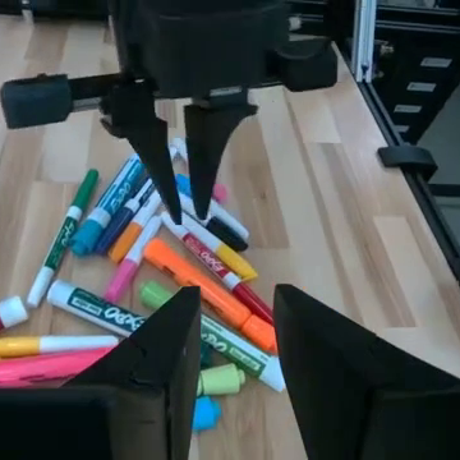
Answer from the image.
From the camera's view, is the claim 'the red marker @ (244, 294) is not left of the green marker @ (56, 249)' mistaken?
a. no
b. yes
a
Horizontally speaking, is the green marker @ (56, 249) between the red marker @ (244, 294) and the left edge of the image?
a. yes
b. no
a
